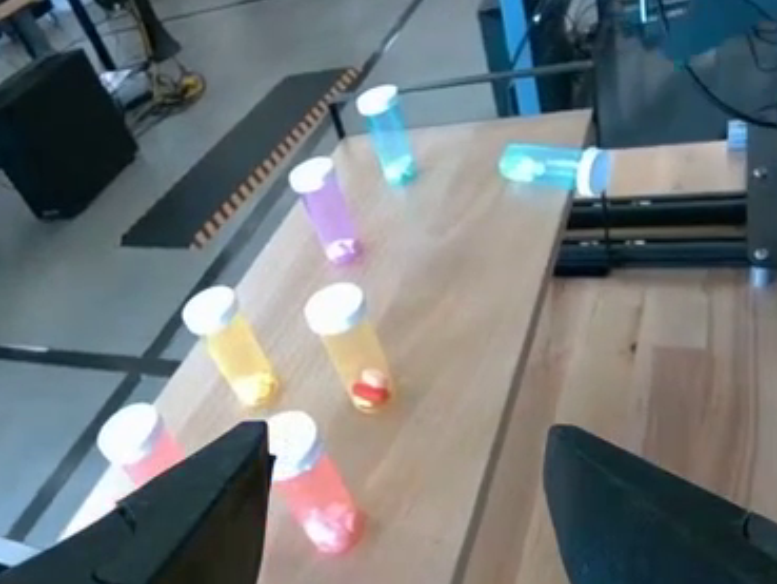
(1) Set the gripper width for the pink bottle at pixel x=308, y=483: how wide is it (centimeters)?
Solution: 2.3 cm
(2) How far does the pale blue-green bottle at pixel x=548, y=165 sit from the pink bottle at pixel x=308, y=483 (centimeters)?
Solution: 27.5 cm
(3) closer one? the yellow bottle at pixel x=211, y=313 / the pale blue-green bottle at pixel x=548, y=165
Solution: the yellow bottle
(4) Camera distance of the pink bottle at pixel x=308, y=483 (centimeters)?
Solution: 24.6 cm
